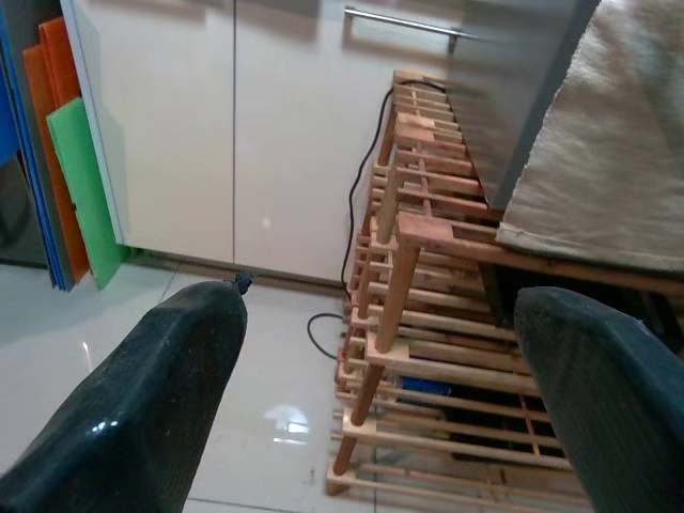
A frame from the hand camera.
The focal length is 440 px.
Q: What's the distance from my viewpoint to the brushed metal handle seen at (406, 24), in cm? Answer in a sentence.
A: The camera is 71.3 cm from the brushed metal handle seen at (406, 24).
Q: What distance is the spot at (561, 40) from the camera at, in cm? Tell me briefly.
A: 33.8 cm.
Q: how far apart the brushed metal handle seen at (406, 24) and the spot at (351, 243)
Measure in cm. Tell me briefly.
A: Roughly 48.0 cm in a straight line.
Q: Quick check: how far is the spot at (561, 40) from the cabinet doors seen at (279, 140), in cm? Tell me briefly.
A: Somewhere around 61.6 cm.
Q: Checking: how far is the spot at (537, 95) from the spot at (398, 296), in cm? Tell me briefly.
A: Estimated: 22.5 cm.
